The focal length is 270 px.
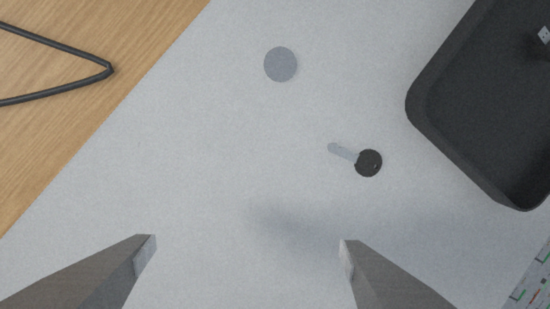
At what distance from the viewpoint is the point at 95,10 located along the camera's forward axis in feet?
0.52

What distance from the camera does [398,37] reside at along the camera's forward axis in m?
0.20

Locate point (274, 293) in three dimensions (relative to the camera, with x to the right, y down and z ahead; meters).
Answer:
(0.000, 0.114, 0.224)

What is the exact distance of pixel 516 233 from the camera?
26.6cm

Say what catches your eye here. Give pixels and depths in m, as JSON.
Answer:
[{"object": "coin", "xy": [280, 64], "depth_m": 0.185}, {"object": "tray", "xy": [491, 101], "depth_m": 0.224}, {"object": "key", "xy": [359, 160], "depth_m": 0.211}]

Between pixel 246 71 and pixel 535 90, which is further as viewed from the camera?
pixel 535 90

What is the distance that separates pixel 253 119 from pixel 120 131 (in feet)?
0.28

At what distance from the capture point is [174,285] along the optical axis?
205 mm

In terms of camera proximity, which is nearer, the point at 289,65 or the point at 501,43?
the point at 289,65

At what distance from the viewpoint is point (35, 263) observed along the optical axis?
0.18 m

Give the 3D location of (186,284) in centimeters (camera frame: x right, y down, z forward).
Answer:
(-6.7, 9.8, 20.7)

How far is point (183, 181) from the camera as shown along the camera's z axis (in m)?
0.19

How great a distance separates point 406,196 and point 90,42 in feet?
0.82

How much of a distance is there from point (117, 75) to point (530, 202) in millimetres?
344

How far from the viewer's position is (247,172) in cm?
19.8

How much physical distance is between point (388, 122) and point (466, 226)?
132mm

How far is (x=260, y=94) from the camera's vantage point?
18.8 centimetres

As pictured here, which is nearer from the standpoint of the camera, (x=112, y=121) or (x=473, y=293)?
(x=112, y=121)
